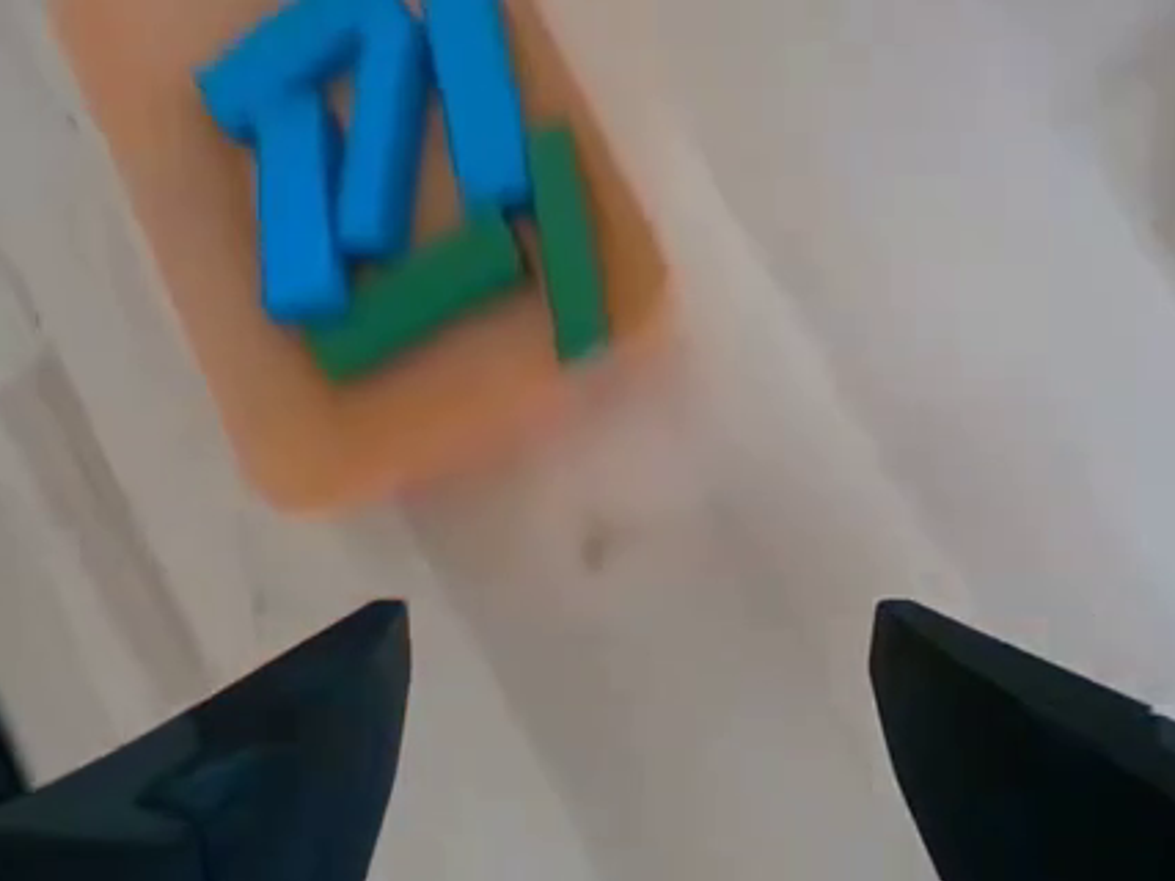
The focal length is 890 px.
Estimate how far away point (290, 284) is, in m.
0.29
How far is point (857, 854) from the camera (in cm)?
26.9
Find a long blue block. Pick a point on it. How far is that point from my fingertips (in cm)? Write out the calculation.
Where the fingertips would meet: pixel (645, 641), depth ≈ 10.9 cm
Long blue block: pixel (474, 72), depth ≈ 27.8 cm
Ahead = object depth - fingertip depth = 27.8 - 10.9 = 16.9 cm
Right of the fingertips ≈ -3.7 cm
Down from the fingertips ≈ -14.9 cm
Straight-line distance = √(ahead² + right² + down²) = √(16.9² + (-3.7)² + (-14.9)²) = 22.8 cm
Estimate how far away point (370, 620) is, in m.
0.10
